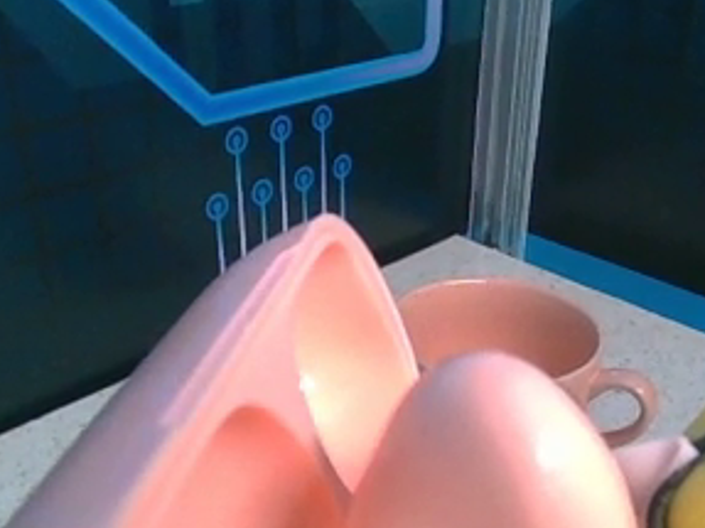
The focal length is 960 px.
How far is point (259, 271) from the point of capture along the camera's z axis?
0.070m

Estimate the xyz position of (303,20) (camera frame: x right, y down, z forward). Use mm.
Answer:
(-29, -154, 635)

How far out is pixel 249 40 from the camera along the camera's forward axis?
61.0cm

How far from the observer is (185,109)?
1.937 feet

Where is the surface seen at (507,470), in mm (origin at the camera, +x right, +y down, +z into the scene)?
(10, 14, 62)

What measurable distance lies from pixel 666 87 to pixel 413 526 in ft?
2.283

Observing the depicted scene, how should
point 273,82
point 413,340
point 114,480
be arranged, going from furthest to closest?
point 273,82 > point 413,340 > point 114,480

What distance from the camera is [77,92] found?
54.0 centimetres

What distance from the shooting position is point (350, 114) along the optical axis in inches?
27.18

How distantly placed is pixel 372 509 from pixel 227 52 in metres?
0.557

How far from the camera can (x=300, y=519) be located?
0.065 meters

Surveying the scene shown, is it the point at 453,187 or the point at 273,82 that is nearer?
the point at 273,82

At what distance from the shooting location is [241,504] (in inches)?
2.38

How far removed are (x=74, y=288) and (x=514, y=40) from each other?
0.389 metres

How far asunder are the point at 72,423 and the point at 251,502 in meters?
0.531

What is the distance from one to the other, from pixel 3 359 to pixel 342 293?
51.2cm

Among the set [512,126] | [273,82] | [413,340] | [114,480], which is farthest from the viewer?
[512,126]

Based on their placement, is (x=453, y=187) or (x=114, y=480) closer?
(x=114, y=480)

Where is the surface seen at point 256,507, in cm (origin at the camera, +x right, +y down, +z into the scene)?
(-0.6, 1.6, 6.2)

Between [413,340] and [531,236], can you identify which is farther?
[531,236]

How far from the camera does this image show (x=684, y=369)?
616 millimetres

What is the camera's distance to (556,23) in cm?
75.5

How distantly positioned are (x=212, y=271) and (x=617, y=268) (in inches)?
13.31
